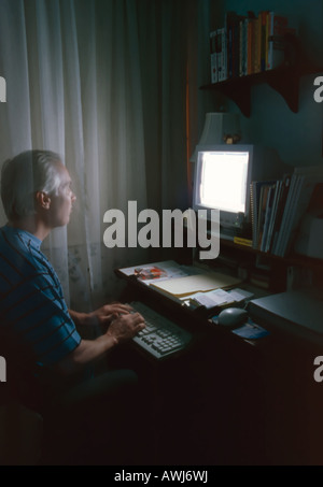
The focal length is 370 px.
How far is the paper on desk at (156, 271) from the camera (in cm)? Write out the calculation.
Opposite edges: (118, 270), (187, 275)
Real size: about 33.8 cm
Apparent size = sqrt((187 - 118)^2 + (275 - 270)^2) = 69 px
Distance = focal length * real size / apparent size = 370 * 33.8 / 69 = 181.2 cm
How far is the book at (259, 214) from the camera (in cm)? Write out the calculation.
Opposite edges: (259, 181), (257, 248)
Real size: about 26.4 cm
Apparent size = sqrt((259 - 257)^2 + (248 - 181)^2) = 67 px
Distance = focal length * real size / apparent size = 370 * 26.4 / 67 = 145.8 cm
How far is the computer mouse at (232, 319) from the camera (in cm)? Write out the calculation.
Opposite edges: (216, 318), (247, 318)
Real size: about 10.4 cm
Apparent size = 247 - 216 = 31 px
Distance = focal length * real size / apparent size = 370 * 10.4 / 31 = 124.1 cm
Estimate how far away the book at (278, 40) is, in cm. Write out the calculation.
Opposite edges: (279, 15), (272, 69)
Real size: about 22.9 cm
Apparent size = sqrt((279 - 272)^2 + (69 - 15)^2) = 54 px
Distance = focal length * real size / apparent size = 370 * 22.9 / 54 = 156.9 cm
